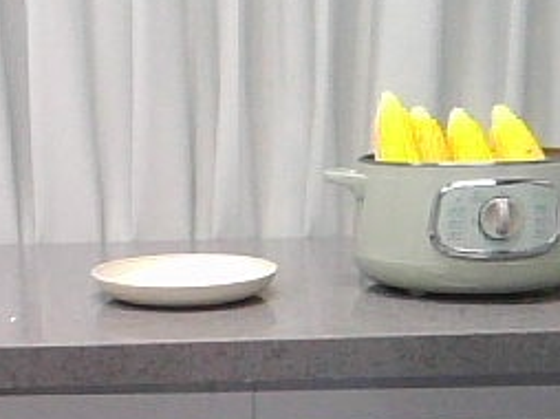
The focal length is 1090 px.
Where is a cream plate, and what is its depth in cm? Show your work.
Location: (151, 287)
Opposite edges: (95, 280), (270, 280)
Size in pixels = 270 − 95 = 175 px
Real size ≈ 17.3 cm
Distance from the camera = focal length × real size / size in pixels = 1090 × 17.3 / 175 = 107.8 cm
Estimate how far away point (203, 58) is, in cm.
150.5
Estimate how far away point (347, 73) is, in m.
1.507
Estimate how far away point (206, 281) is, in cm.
117.5
